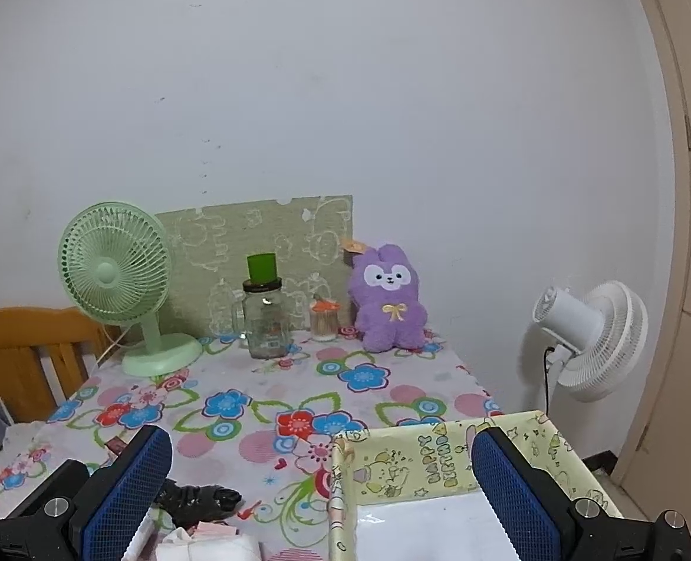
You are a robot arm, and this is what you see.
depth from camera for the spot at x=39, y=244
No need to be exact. The depth of the spot at x=39, y=244 is 26 in.
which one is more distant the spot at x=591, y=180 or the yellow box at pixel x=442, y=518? Of the spot at x=591, y=180 and the yellow box at pixel x=442, y=518, the one farther from the camera is the spot at x=591, y=180.
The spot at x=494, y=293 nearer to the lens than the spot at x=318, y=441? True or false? false
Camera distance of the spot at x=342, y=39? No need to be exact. Judging by eye, the spot at x=342, y=39 is 26 in from the camera.
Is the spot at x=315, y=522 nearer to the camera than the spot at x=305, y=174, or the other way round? In the comparison between the spot at x=305, y=174 and the spot at x=315, y=522, the closer to the camera is the spot at x=315, y=522.
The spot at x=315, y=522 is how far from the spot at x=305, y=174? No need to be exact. A straight line from the spot at x=305, y=174 to the spot at x=315, y=522 would be 24 in long.
